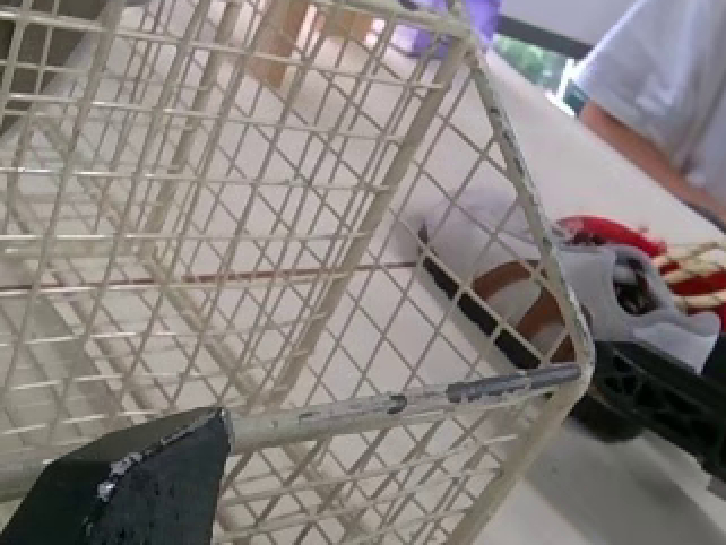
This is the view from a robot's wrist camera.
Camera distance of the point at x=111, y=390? 246 mm
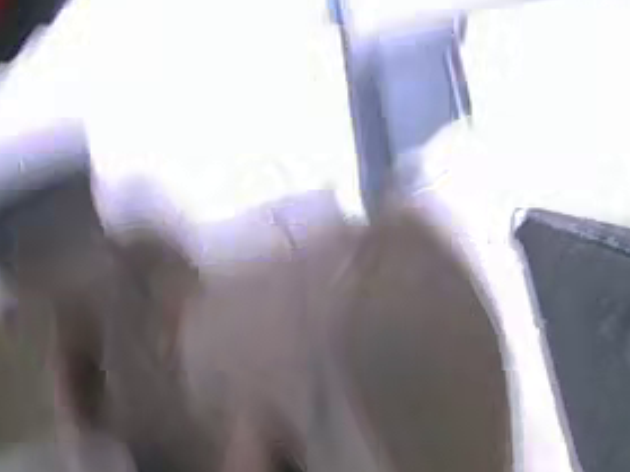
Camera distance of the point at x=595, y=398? 94 mm
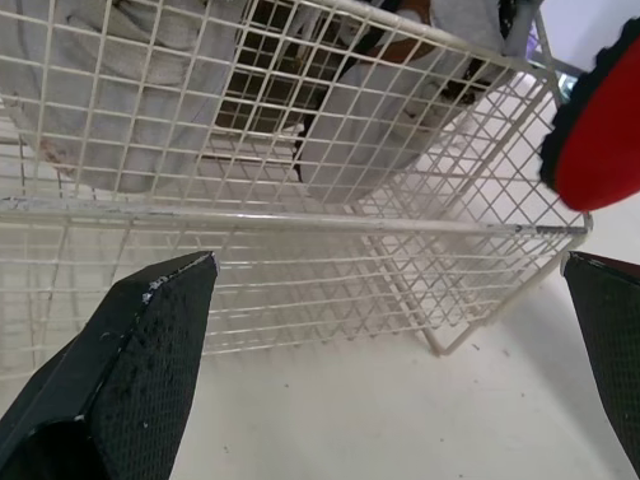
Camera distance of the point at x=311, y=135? 224 mm
